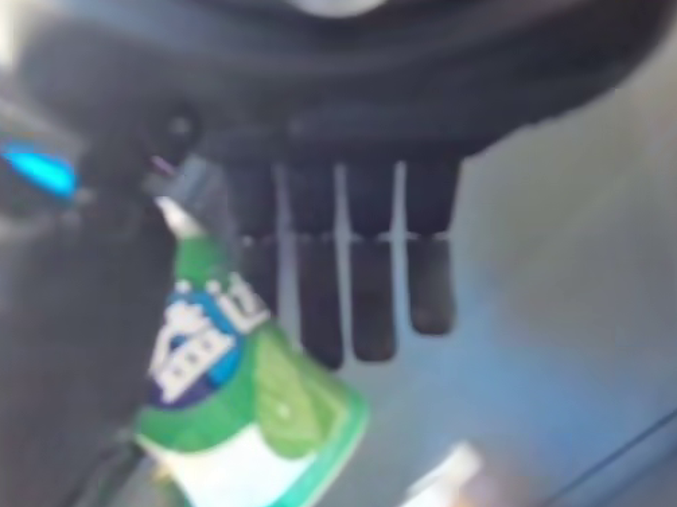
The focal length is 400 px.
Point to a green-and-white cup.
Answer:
(242, 441)

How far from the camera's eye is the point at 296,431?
87 millimetres

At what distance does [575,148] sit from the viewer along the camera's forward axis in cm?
26.6

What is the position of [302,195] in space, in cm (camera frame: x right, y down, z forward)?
(-1.0, -1.6, 11.3)

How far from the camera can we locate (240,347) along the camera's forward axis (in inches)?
3.49

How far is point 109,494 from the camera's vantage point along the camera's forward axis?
3.01 inches

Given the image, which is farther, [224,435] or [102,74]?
[224,435]

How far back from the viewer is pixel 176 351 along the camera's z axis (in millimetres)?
86

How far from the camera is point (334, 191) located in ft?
0.379

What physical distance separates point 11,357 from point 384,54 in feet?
0.187

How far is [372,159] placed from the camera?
71 millimetres

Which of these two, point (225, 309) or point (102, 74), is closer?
point (102, 74)

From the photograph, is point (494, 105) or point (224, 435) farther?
point (224, 435)

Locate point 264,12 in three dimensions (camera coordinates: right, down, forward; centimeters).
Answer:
(-0.8, -2.6, 4.5)

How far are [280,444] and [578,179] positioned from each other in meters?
0.264

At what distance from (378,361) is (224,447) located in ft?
0.160

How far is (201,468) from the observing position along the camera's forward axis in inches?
3.31
